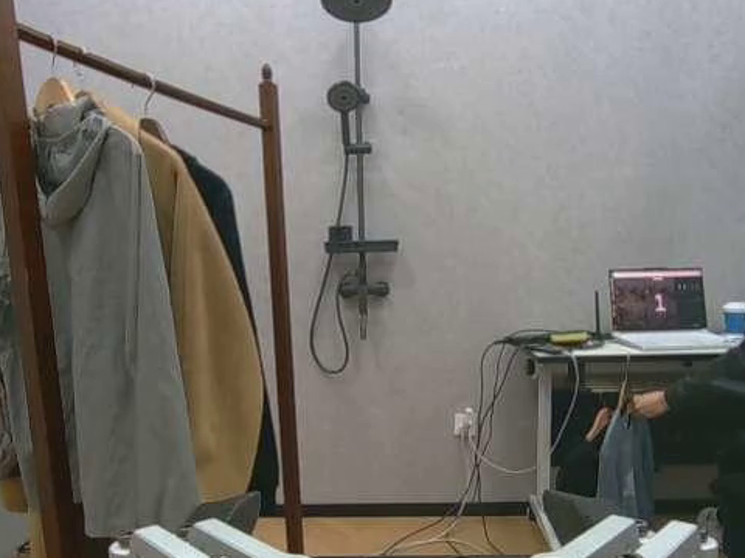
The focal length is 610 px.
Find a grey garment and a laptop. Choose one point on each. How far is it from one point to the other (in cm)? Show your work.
Grey garment: at (626, 471), depth ~ 175.3 cm
Laptop: at (657, 304), depth ~ 213.8 cm
Gap across the image ~ 58.5 cm
Depth gap = 213.8 - 175.3 = 38.5 cm
Straight-line distance = sqrt(gap across the image**2 + depth gap**2) = sqrt(58.5**2 + 38.5**2) = 70.0 cm
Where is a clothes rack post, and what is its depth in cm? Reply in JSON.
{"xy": [2, 30], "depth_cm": 88.5}
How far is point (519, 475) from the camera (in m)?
2.462
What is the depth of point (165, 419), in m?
0.876
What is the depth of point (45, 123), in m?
0.920
